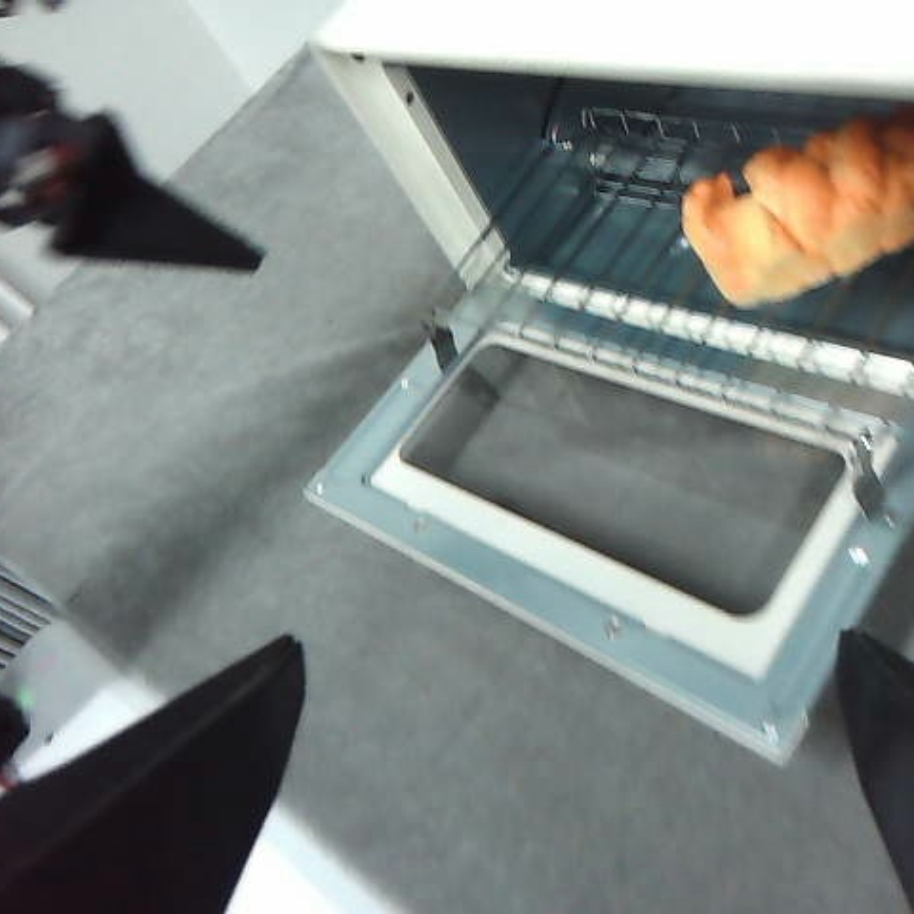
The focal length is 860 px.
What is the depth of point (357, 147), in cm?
73.1
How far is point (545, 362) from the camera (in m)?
0.517
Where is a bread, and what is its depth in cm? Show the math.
Position in the image: (852, 198)
Endpoints: (800, 151), (849, 273)
Size in the image = √((849 - 800)² + (273 - 151)²) = 131 px
True size ≈ 5.3 cm
Distance = focal length × true size / size in the image = 860 × 5.3 / 131 = 34.8 cm
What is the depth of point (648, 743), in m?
0.370
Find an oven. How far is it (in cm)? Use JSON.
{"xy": [678, 476], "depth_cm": 44.0}
